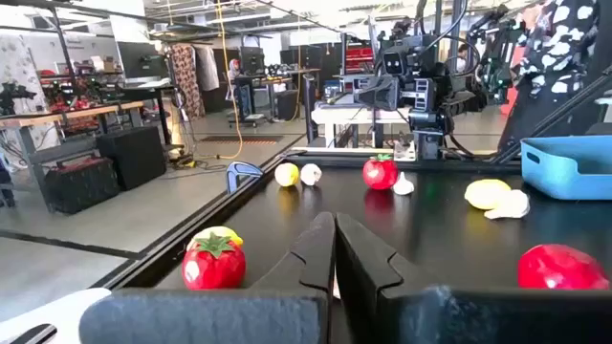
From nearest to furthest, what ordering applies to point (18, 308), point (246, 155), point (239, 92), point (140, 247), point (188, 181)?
point (18, 308) → point (140, 247) → point (188, 181) → point (246, 155) → point (239, 92)

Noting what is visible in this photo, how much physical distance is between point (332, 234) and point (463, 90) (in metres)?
0.838

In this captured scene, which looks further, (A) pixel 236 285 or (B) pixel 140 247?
(B) pixel 140 247

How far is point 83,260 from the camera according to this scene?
201.0 cm

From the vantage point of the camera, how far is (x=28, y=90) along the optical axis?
3.014 m

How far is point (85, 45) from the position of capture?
437.1 cm

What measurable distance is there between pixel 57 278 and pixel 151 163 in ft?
6.119

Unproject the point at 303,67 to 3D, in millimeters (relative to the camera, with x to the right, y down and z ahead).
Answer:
(-72, -1745, 5036)

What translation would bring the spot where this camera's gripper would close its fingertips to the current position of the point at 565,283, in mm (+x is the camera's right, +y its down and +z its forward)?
(217, 77, 160)

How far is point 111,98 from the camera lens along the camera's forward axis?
12.021 feet

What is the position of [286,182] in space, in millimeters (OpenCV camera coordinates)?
(-45, 16, 647)

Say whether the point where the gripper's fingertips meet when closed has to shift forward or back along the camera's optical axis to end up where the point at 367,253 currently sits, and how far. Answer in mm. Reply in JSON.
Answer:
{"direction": "back", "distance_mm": 36}

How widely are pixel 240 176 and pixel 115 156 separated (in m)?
3.049

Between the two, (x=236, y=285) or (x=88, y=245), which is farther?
(x=88, y=245)

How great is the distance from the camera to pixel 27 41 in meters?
3.715

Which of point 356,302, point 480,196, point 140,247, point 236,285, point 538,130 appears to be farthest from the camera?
point 140,247

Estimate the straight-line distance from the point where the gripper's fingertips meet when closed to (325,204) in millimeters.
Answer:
457

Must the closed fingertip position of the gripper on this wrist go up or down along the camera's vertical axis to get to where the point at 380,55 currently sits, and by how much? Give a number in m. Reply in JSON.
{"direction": "up", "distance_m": 0.262}

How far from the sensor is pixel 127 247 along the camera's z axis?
2151 mm

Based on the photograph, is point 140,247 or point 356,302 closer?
point 356,302

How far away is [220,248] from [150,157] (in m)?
3.612

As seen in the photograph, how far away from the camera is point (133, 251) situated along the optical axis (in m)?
2.080

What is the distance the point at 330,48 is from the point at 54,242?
164.25 inches

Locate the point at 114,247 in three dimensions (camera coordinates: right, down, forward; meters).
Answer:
(-1.355, 0.514, 2.148)

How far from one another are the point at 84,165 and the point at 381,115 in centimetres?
273.2

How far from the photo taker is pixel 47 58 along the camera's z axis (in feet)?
12.797

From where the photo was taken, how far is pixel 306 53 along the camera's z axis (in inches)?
194.73
